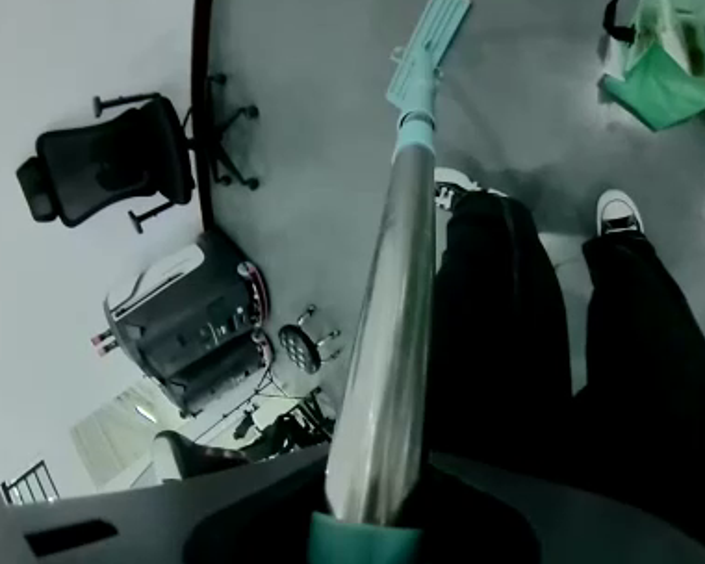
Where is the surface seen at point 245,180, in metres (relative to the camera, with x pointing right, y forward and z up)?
(-0.568, 1.415, 0.538)

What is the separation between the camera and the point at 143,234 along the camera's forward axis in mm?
1677

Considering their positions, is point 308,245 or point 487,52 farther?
point 308,245

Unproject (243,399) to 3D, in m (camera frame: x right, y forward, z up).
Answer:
(-1.079, 2.539, -1.143)

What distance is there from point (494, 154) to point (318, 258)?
36.42 inches

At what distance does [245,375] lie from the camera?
256.0cm

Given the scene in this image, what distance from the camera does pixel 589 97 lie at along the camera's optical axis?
40.9 centimetres

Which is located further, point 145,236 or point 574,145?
point 145,236

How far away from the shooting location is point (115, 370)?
205.5 centimetres

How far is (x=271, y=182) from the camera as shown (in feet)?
4.430

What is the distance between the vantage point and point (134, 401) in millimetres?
2911

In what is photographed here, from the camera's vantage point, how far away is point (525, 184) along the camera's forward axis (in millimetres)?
598

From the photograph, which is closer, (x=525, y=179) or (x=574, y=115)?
(x=574, y=115)

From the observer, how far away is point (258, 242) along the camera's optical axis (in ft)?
5.664

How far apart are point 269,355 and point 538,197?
249.5cm

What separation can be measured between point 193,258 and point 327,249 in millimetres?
1156

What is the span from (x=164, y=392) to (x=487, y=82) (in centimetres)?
253.1
